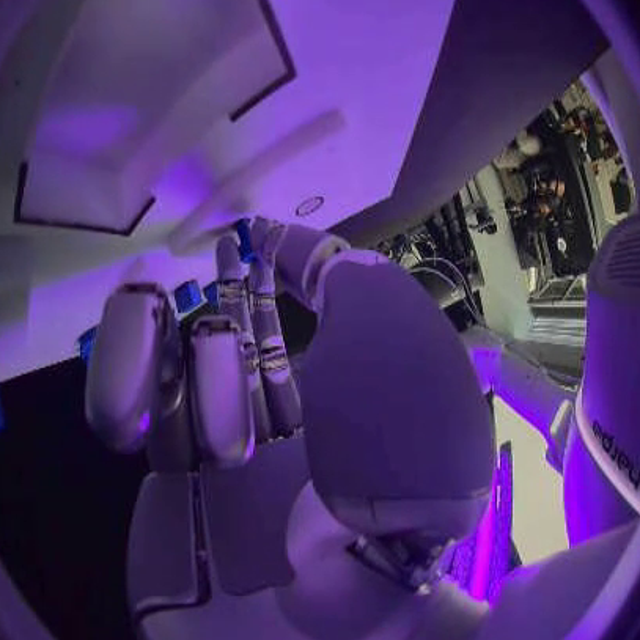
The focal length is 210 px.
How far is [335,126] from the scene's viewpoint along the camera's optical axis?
8.4 cm

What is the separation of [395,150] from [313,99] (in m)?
0.09

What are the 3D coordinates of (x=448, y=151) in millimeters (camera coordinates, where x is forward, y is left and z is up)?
(172, -137, 139)

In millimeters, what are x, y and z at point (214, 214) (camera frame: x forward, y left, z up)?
(100, 56, 46)

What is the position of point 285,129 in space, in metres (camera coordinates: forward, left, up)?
(0.073, 0.014, 0.063)

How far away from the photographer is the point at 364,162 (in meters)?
0.13

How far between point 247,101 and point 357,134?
0.08 meters

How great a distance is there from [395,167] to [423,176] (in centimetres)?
8.7

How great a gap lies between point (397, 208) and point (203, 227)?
0.30 meters

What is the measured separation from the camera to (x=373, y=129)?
0.10 meters

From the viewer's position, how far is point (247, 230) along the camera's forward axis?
0.384ft

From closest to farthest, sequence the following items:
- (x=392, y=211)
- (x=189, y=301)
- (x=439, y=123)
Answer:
1. (x=439, y=123)
2. (x=189, y=301)
3. (x=392, y=211)

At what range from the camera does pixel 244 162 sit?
7.8 centimetres

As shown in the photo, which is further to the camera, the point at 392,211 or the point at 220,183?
the point at 392,211

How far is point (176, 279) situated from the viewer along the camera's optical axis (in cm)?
14.5

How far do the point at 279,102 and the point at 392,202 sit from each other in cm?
24.2

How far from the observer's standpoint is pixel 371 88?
69 mm

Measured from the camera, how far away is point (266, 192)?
10.7 centimetres

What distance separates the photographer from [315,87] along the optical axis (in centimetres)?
5.9

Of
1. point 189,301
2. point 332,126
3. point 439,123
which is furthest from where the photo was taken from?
point 189,301

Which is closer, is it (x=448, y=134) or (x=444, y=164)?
(x=448, y=134)

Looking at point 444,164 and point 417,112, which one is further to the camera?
point 444,164

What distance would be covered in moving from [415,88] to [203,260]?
163mm
